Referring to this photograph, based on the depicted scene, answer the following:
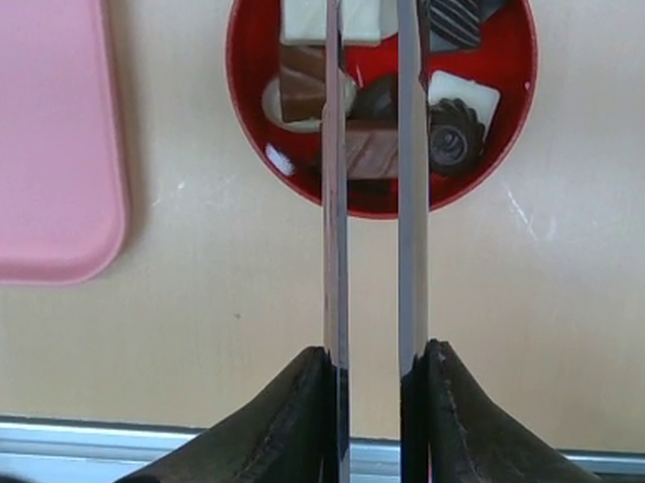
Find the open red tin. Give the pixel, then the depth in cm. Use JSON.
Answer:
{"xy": [245, 70], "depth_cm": 24.4}

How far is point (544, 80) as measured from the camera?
26.1 centimetres

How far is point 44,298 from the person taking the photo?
0.312 meters

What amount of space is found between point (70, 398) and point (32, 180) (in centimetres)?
10.7

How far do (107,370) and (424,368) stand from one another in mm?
228

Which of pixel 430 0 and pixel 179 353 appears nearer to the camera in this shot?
pixel 430 0

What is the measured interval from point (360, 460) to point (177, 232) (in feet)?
0.471

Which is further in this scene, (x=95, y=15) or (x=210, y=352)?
(x=210, y=352)

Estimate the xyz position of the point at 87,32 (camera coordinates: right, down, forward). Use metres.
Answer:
(-0.090, -0.081, 0.270)

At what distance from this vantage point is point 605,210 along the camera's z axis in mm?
276

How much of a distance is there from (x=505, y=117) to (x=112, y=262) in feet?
0.592

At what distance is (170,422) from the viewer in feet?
1.077

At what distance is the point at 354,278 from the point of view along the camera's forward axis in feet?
0.973

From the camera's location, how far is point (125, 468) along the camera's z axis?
33.9 centimetres

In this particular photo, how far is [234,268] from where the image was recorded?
0.983 ft

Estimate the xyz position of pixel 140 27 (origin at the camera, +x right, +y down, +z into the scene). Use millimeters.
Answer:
(-70, -83, 270)

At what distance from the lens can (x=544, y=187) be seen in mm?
275

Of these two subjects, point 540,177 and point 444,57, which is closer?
point 444,57
